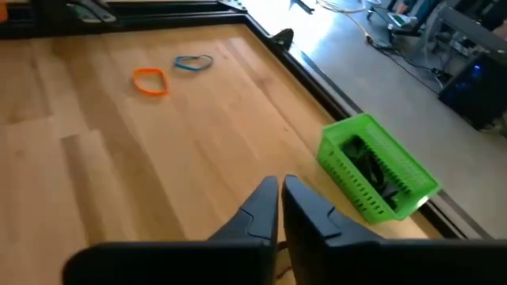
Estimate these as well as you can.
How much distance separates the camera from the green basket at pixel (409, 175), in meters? The depth of the green basket at pixel (409, 175) is 0.382 m.
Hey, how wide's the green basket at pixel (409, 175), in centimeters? The true width of the green basket at pixel (409, 175) is 15.1 cm.
